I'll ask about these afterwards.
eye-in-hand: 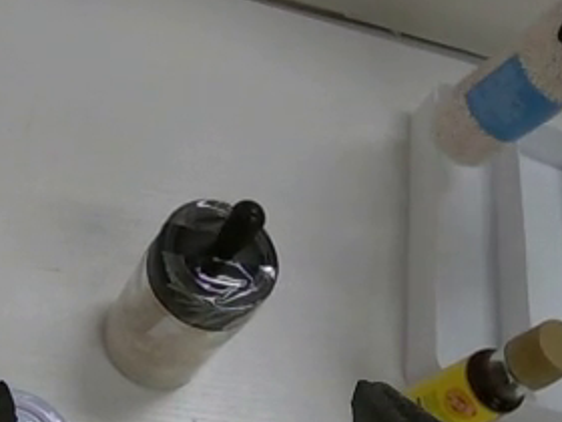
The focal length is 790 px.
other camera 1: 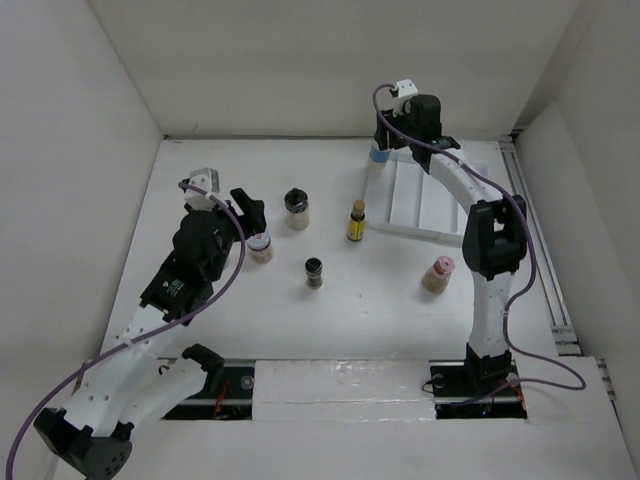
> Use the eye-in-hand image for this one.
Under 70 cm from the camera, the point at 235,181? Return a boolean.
true
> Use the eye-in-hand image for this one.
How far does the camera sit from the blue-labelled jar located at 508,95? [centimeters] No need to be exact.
54
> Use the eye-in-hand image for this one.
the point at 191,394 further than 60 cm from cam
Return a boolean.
false
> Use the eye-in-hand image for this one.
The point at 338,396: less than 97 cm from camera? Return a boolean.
true
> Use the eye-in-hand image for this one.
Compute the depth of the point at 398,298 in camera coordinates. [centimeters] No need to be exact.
56
